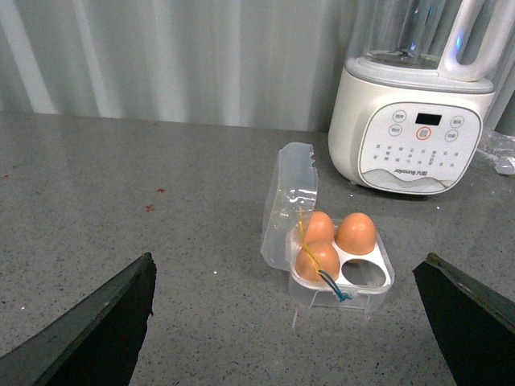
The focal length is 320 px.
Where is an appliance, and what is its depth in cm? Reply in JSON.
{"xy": [415, 92], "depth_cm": 40.3}
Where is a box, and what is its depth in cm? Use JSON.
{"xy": [365, 279], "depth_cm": 31.7}
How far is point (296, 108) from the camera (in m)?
0.688
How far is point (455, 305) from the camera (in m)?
0.083
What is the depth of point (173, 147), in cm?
62.4
